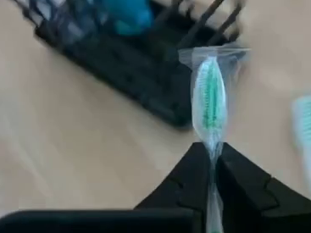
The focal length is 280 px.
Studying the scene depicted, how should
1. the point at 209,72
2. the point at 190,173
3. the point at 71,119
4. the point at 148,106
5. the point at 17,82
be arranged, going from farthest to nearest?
the point at 17,82, the point at 71,119, the point at 148,106, the point at 209,72, the point at 190,173

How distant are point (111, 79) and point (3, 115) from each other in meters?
0.10

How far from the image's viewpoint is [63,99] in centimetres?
22.2

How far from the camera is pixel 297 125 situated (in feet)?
0.56

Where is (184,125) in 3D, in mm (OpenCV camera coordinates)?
(19, 6, 181)

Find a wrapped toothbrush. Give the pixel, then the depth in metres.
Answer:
[209,105], 0.102 metres

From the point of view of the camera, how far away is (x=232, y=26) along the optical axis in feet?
0.69

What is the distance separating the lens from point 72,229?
0.119 feet

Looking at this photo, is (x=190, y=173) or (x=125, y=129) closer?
(x=190, y=173)

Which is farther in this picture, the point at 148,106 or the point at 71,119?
the point at 71,119

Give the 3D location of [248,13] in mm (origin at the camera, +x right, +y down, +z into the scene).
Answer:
(77, -85, 215)

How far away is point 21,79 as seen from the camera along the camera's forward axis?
0.788 ft

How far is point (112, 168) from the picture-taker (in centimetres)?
19.0

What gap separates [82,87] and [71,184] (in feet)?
0.25

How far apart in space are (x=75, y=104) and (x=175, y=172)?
0.16 metres

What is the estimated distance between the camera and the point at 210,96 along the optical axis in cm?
10.3

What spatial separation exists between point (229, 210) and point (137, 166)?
115 mm

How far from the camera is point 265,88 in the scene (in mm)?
187
